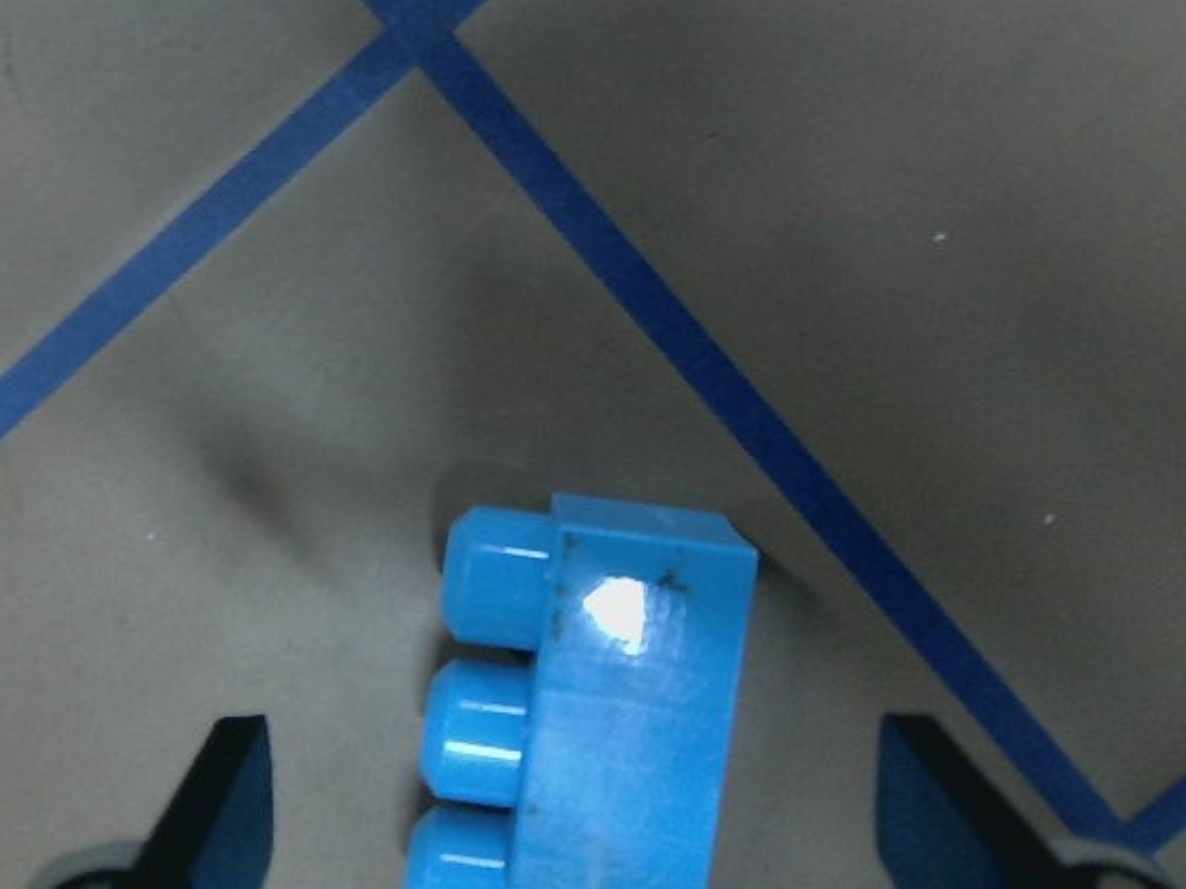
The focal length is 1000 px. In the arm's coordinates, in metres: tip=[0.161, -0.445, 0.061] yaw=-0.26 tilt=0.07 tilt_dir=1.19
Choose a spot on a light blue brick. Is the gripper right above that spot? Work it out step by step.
Light blue brick: pixel (593, 717)
Going straight down, the gripper lands at: (569, 679)
Offset right in the picture ≈ 0.004 m
Offset up in the picture ≈ -0.007 m
Picture right, in the arm's axes = (cos(yaw), sin(yaw)) = (cos(-0.26), sin(-0.26)) = (0.966, -0.257)
Picture up, in the arm's axes = (-sin(yaw), cos(yaw)) = (0.257, 0.966)
Move = offset right × picture right + offset up × picture up = 0.004 × (0.966, -0.257) + (-0.007) × (0.257, 0.966) = (0.002, -0.008) m
Target = tip + move = (0.161, -0.445) + (0.002, -0.008) = (0.163, -0.453) m
Length of the move = √(0.002² + (-0.008)²) = 0.008 m
Lined up (within 0.02 m)? 0.008 < 0.02, so yes
